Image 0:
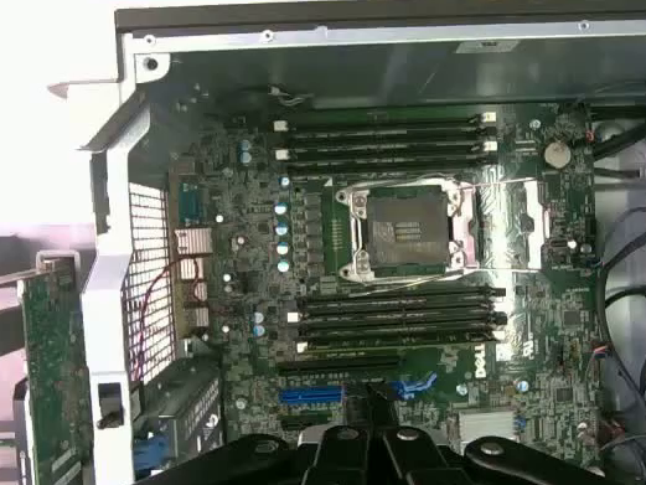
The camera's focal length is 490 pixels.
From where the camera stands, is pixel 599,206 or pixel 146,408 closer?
pixel 146,408

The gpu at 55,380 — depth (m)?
0.321 m

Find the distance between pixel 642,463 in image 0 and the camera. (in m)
0.345 m

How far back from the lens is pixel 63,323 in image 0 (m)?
0.330 m

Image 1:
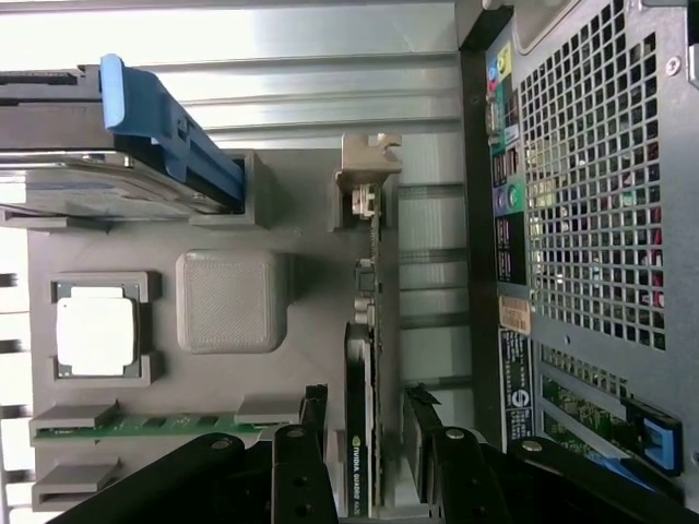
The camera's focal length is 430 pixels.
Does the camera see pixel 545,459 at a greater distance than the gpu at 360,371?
no

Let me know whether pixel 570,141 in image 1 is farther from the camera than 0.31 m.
no

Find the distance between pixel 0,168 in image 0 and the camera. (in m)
0.383 m

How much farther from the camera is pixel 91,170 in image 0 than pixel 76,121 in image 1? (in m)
0.122 m

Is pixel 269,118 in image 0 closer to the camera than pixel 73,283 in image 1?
no

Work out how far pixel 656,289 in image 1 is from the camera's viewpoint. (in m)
0.126 m

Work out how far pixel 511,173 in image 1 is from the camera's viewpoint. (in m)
0.222 m

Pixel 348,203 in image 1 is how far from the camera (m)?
0.220 m

